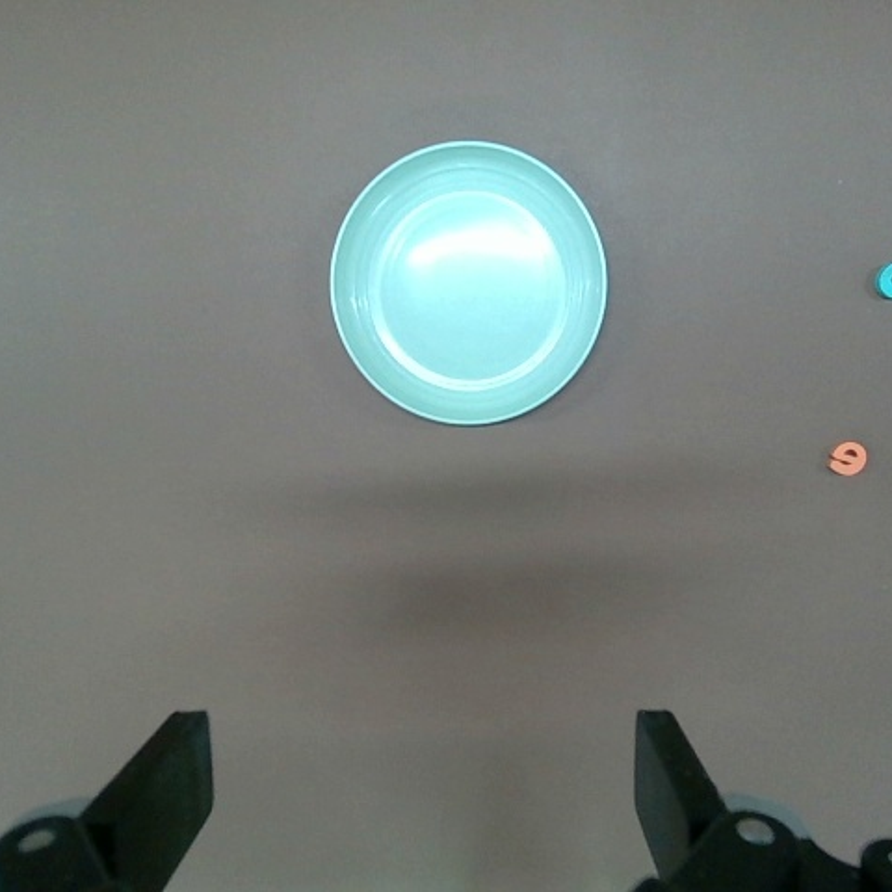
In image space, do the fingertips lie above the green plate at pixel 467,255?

No.

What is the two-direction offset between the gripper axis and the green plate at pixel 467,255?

Right by 7 millimeters / up by 175 millimeters.

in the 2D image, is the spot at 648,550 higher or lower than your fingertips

Higher.

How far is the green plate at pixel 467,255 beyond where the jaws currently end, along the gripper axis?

381 millimeters.

